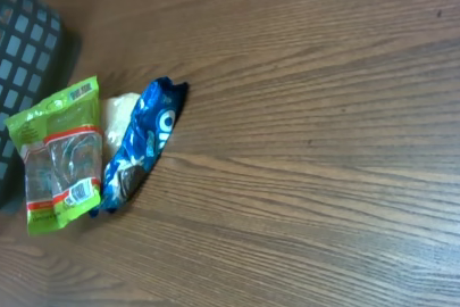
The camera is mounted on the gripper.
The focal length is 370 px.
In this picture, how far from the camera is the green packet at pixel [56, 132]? 462 millimetres
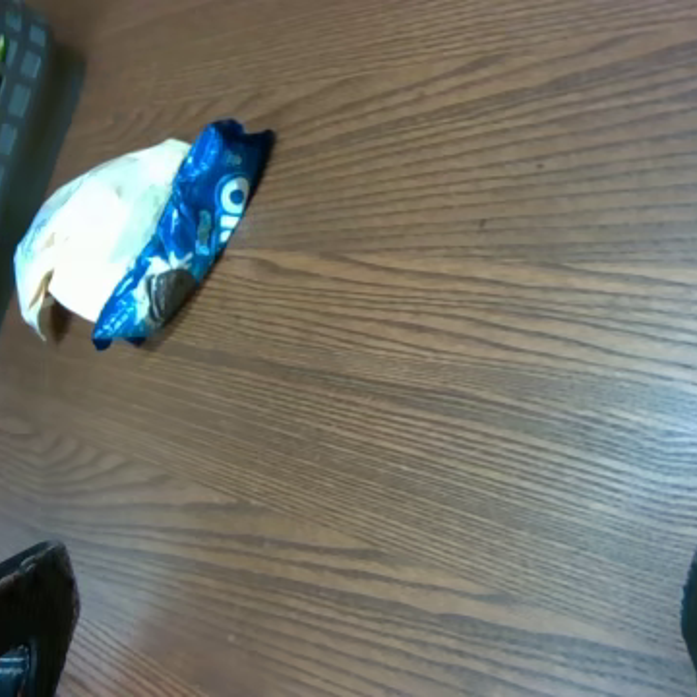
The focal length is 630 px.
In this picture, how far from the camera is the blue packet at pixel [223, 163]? 416 millimetres
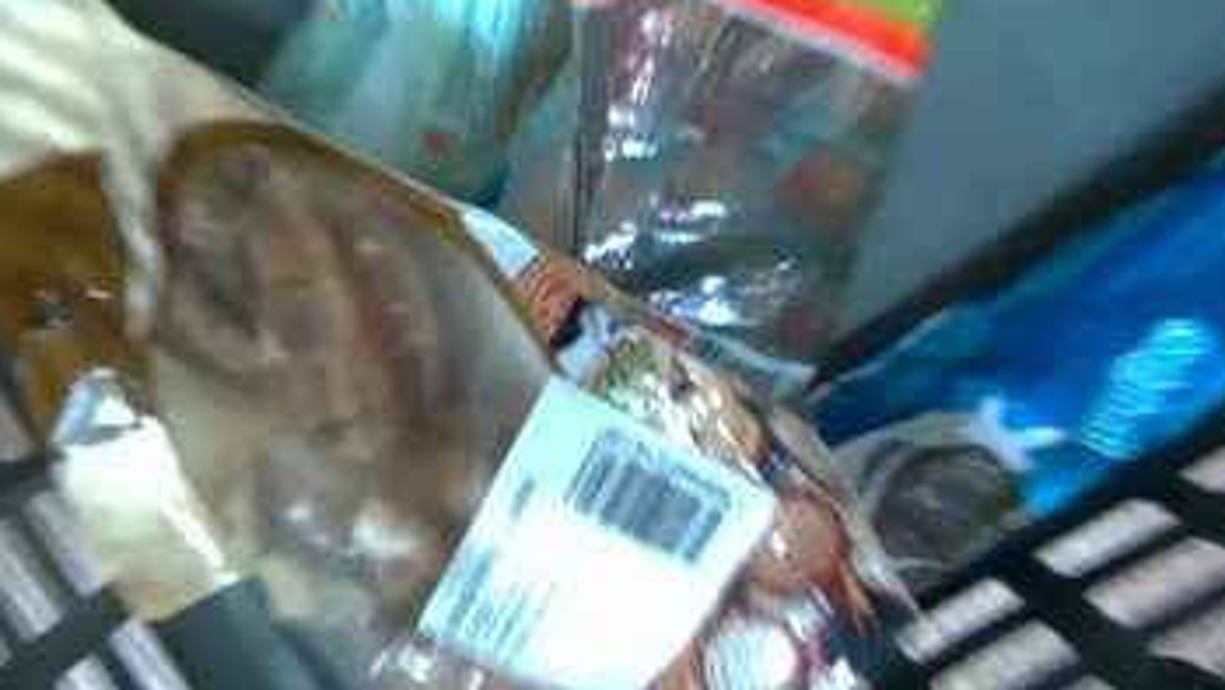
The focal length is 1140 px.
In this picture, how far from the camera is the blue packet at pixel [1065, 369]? 233 millimetres
